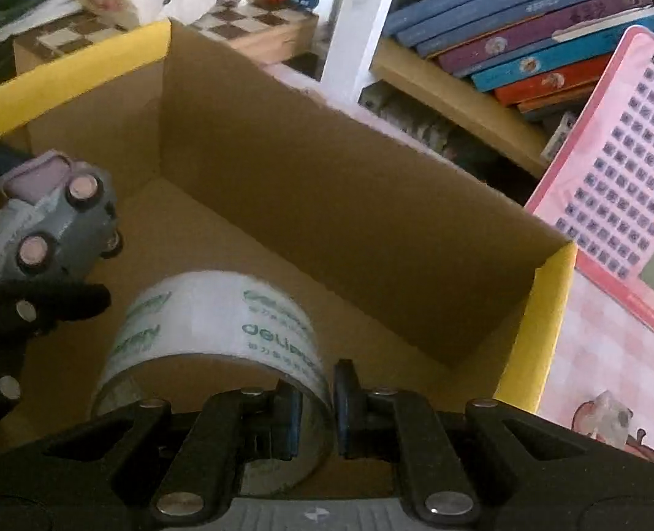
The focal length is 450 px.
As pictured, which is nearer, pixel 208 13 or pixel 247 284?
pixel 247 284

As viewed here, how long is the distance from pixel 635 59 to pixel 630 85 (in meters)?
0.02

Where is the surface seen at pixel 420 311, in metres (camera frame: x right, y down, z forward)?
(0.050, 0.025, 0.243)

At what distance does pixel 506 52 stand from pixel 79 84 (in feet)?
1.26

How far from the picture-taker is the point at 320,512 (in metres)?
0.06

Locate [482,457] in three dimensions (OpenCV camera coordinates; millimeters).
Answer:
(28, 34, 73)

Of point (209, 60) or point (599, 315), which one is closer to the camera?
point (209, 60)

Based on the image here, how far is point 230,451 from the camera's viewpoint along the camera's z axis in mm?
71

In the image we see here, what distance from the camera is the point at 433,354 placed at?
0.26 meters

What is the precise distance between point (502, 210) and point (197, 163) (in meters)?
0.18

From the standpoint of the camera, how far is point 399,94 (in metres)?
0.46

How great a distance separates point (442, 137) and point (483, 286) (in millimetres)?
297

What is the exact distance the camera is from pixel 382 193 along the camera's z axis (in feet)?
0.70

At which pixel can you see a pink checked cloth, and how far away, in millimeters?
(629, 356), 312 millimeters

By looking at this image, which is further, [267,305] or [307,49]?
[307,49]

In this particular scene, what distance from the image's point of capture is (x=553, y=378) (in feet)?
0.91

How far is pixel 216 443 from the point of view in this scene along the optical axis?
73mm

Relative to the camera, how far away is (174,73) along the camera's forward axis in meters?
0.24
